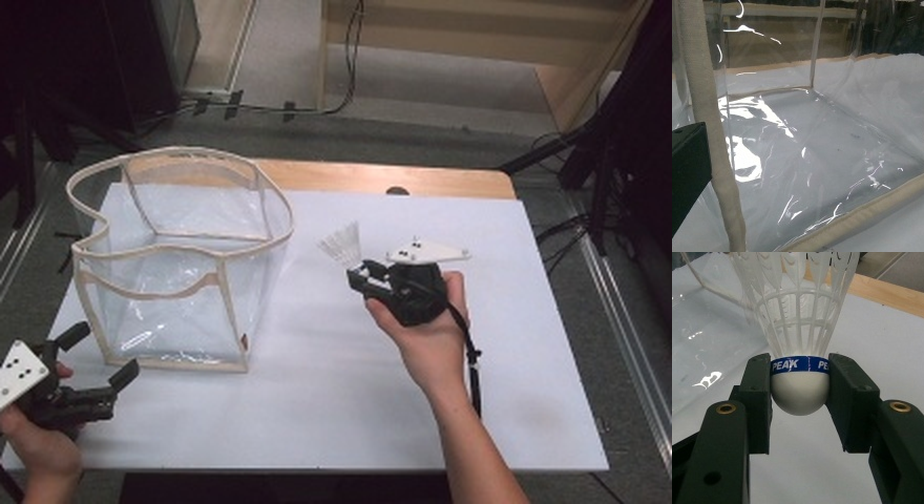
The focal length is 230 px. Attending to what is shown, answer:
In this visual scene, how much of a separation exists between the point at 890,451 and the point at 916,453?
1.0 centimetres

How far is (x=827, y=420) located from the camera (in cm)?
24.1

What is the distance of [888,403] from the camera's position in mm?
78

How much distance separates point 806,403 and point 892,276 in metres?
1.98

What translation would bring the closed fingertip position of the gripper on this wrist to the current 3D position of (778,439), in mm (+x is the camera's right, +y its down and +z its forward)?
(-21, 55, 116)

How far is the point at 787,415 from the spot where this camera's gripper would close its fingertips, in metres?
0.14

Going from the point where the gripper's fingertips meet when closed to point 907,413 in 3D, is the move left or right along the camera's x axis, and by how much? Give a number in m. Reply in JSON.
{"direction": "right", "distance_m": 0.033}

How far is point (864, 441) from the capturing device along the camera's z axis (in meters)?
0.08

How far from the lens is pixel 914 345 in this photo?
304mm

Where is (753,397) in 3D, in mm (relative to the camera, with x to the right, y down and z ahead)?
(-15, 7, 76)

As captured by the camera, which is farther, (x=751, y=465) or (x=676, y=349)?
(x=676, y=349)

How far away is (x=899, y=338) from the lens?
1.025ft

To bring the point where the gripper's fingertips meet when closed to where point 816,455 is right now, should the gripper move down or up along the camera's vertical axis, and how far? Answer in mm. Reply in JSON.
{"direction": "down", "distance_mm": 67}

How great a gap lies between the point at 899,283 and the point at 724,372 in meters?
1.78

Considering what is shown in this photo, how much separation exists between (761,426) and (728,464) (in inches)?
1.08

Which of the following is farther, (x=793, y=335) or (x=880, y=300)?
(x=880, y=300)

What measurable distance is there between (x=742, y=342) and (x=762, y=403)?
0.26m

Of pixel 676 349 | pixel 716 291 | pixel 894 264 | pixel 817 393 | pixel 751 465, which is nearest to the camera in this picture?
pixel 817 393

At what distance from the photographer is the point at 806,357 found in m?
0.10

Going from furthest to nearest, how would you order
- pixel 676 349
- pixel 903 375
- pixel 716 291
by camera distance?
1. pixel 716 291
2. pixel 676 349
3. pixel 903 375

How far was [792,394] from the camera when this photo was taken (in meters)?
0.10

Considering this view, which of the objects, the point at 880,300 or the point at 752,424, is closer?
the point at 752,424

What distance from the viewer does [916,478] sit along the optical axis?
0.05 m

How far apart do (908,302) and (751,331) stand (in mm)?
270

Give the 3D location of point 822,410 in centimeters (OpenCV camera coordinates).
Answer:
(2.6, 3.5, 24.8)

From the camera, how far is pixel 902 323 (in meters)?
0.33

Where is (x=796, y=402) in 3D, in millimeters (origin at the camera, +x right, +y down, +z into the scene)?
(-1, 11, 98)
